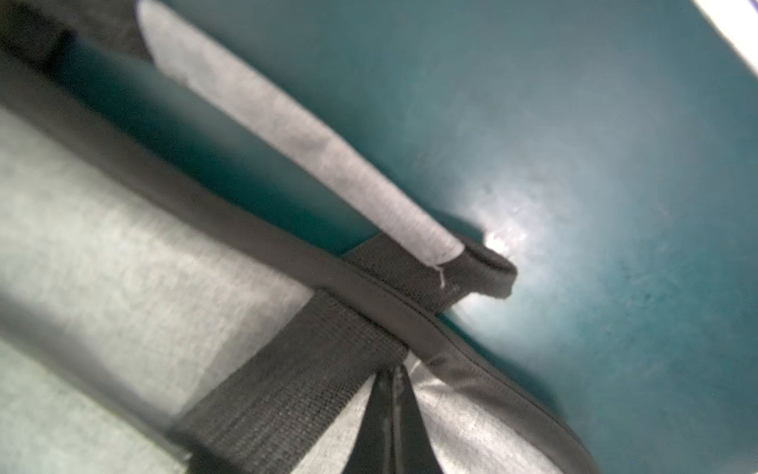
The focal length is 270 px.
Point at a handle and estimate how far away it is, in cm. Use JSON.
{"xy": [328, 163], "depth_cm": 9.0}
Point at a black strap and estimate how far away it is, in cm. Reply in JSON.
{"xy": [307, 369], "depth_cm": 9.0}
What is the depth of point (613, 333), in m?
0.106
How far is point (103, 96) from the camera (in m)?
0.082
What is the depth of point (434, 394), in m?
0.101
